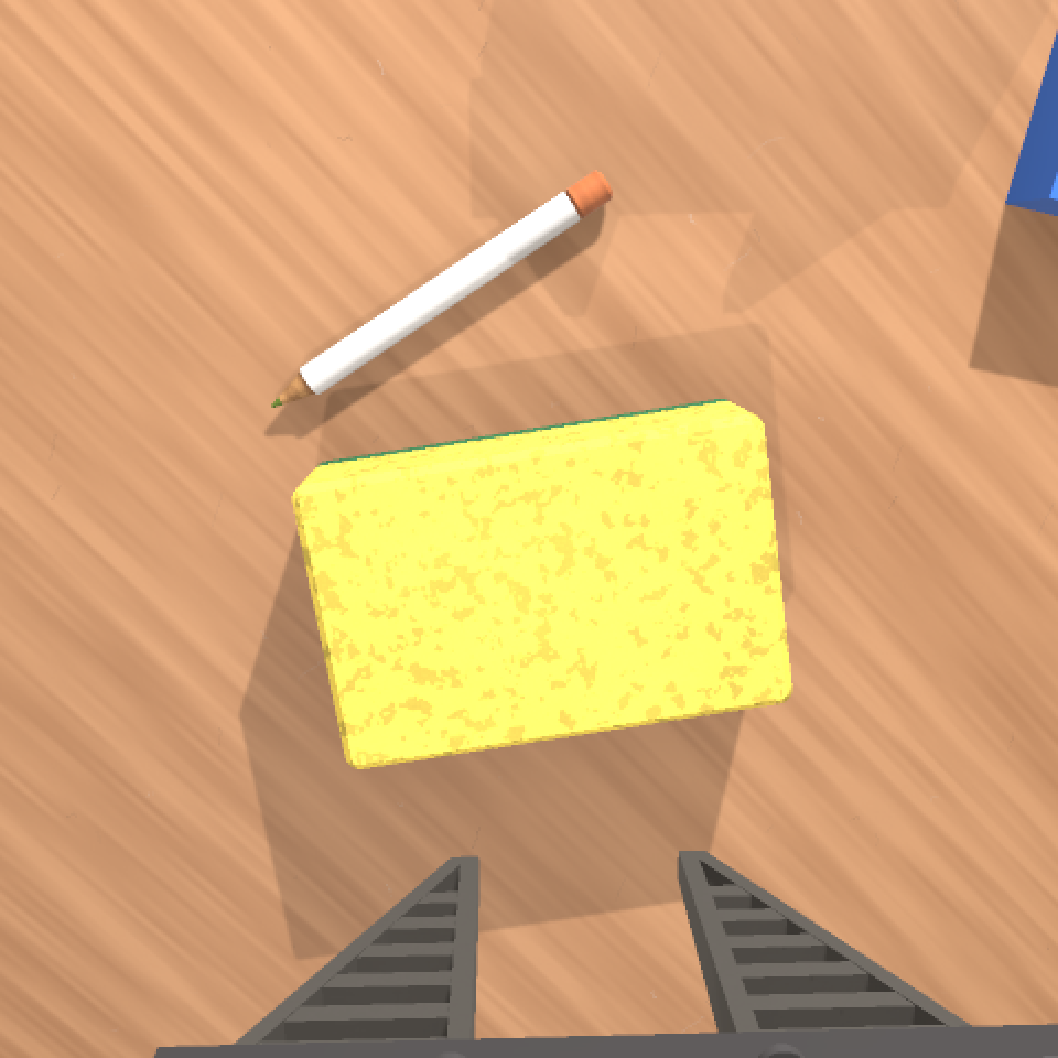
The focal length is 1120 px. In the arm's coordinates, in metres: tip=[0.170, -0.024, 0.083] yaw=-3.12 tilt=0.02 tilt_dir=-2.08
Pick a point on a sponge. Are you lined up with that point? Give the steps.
Sponge: pixel (547, 583)
Going straight down, the gripper lands at: (546, 645)
Gap right in the image ≈ 0.000 m
Gap up in the image ≈ 0.016 m
Image right, in the arm's axes = (cos(yaw), sin(yaw)) = (cos(-3.12), sin(-3.12)) = (-1.000, -0.022)
Image up, in the arm's axes = (-sin(yaw), cos(yaw)) = (0.022, -1.000)
Move = gap right · image right + gap up · image up = 0.000 · (-1.000, -0.022) + 0.016 · (0.022, -1.000) = (0.000, -0.016) m
New position = tip + move = (0.170, -0.024) + (0.000, -0.016) = (0.170, -0.040) m
Length of the move = √(0.000² + (-0.016)²) = 0.016 m
Lined up (within 0.02 m)? 0.016 < 0.02, so yes
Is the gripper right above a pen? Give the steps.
Pen: pixel (448, 287)
Going straight down, the gripper lands at: (546, 645)
Gap right in the image ≈ -0.023 m
Gap up in the image ≈ 0.087 m
Image right, in the arm's axes = (cos(yaw), sin(yaw)) = (cos(-3.12), sin(-3.12)) = (-1.000, -0.022)
Image up, in the arm's axes = (-sin(yaw), cos(yaw)) = (0.022, -1.000)
Move = gap right · image right + gap up · image up = -0.023 · (-1.000, -0.022) + 0.087 · (0.022, -1.000) = (0.025, -0.086) m
New position = tip + move = (0.170, -0.024) + (0.025, -0.086) = (0.195, -0.110) m
Length of the move = √(0.025² + (-0.086)²) = 0.090 m
Lined up (within 0.02 m)? 0.090 ≥ 0.02, so no
